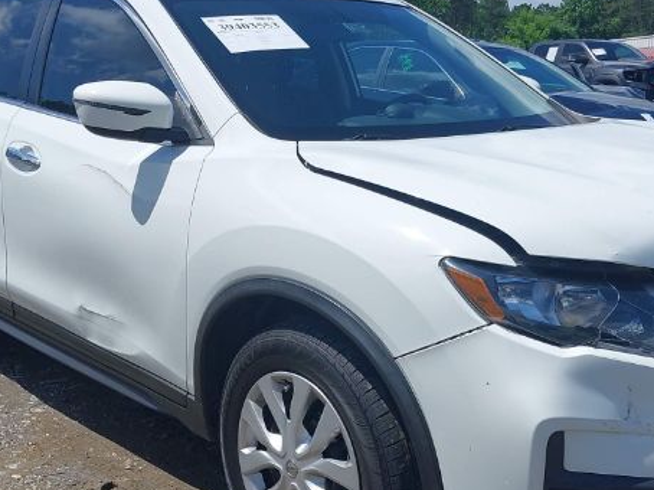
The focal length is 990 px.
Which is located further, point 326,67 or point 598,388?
point 326,67

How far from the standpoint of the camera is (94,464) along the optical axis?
12.8 ft

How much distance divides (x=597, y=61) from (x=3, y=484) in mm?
18241

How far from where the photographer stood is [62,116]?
3791mm

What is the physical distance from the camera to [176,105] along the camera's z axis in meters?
3.29

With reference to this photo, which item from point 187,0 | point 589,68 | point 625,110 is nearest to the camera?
point 187,0

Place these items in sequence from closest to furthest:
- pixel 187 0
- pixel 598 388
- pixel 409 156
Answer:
pixel 598 388 → pixel 409 156 → pixel 187 0

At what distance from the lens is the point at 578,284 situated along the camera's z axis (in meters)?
2.35

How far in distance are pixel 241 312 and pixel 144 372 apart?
585 mm

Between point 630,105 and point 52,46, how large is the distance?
6261mm

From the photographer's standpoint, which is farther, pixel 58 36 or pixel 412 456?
pixel 58 36

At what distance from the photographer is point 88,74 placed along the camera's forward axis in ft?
12.4

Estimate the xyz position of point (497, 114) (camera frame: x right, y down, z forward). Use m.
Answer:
(0.64, -0.49, 3.70)

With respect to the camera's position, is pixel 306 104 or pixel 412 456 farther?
pixel 306 104

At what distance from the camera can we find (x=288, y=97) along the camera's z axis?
3.33 metres

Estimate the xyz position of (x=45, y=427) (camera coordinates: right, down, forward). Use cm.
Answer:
(-120, 78, 428)

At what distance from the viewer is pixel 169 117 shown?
3.14 metres

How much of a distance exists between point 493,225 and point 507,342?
0.97 ft

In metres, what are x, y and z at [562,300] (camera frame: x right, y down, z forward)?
(0.56, 0.13, 2.34)

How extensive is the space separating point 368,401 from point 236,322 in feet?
2.10

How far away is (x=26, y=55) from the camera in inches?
163

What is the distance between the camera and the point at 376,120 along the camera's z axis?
335 cm

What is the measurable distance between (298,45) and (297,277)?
120 centimetres
